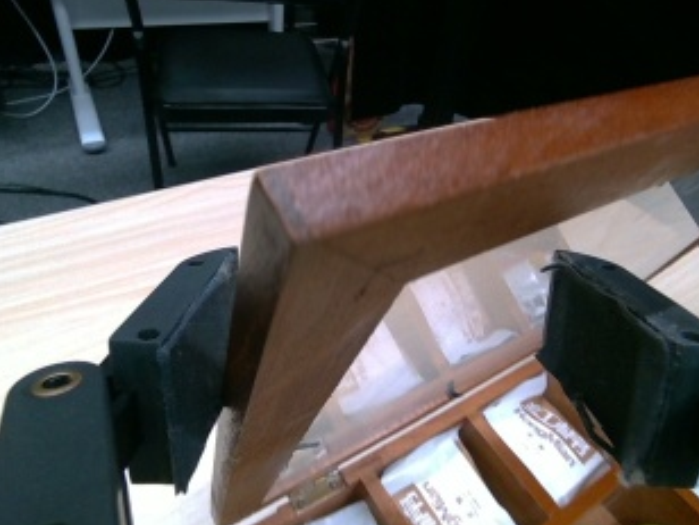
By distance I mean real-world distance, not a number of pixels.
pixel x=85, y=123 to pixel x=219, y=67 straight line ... 0.68 metres
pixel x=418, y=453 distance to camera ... 0.23 metres
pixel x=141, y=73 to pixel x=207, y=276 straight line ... 1.08 metres
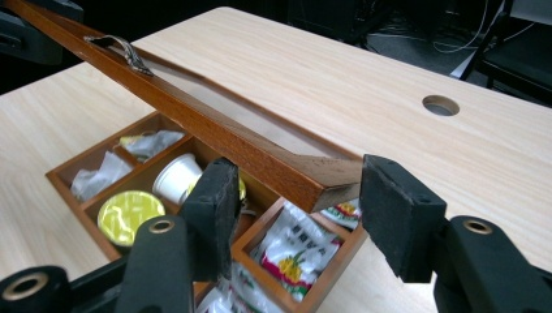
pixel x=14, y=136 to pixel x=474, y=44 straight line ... 2.17 metres
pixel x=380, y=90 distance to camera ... 0.44 metres
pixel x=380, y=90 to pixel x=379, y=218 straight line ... 0.39 metres
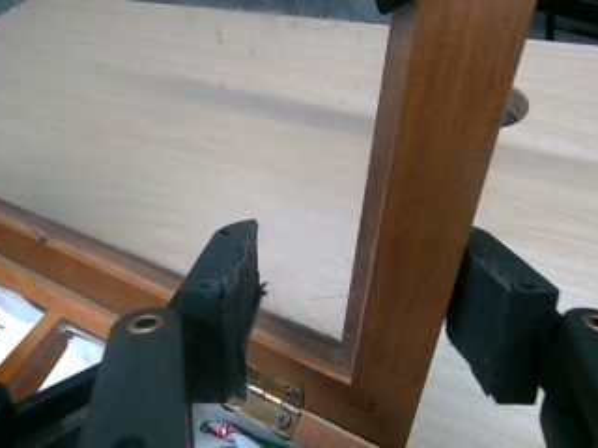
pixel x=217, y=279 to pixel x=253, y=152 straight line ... 0.20 metres
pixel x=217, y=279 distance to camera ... 0.08 metres
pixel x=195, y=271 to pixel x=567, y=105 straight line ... 0.27 metres
